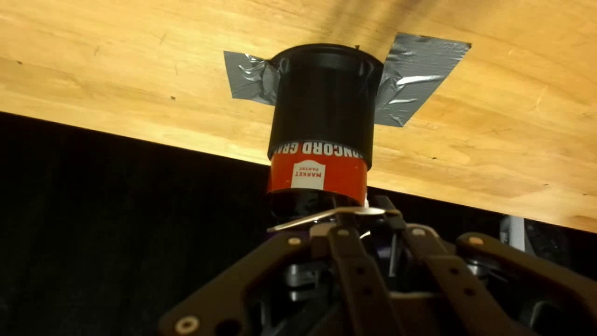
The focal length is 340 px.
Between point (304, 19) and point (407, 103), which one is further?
point (407, 103)

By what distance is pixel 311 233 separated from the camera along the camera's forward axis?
13.1 centimetres

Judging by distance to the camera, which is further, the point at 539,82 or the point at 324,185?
the point at 539,82

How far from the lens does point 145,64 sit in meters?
0.28

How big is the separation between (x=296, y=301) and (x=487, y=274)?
6.6cm

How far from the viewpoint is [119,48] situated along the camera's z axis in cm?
26.2

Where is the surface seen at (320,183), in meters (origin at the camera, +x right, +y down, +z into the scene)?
(0.013, 0.009, 0.222)

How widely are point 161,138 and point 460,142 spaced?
0.35m

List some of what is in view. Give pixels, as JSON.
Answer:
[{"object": "rubber band", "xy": [322, 216]}]

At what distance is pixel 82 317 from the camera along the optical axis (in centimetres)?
56.2

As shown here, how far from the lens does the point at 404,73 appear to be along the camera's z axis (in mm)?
251

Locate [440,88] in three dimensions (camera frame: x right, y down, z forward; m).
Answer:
(0.109, -0.063, 0.266)

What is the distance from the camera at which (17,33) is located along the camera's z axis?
10.12 inches

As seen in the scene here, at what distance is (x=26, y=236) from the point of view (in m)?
0.56

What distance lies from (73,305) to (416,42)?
640mm

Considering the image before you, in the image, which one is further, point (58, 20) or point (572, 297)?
point (58, 20)

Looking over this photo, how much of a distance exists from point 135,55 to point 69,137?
456 millimetres

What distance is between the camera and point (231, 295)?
92mm
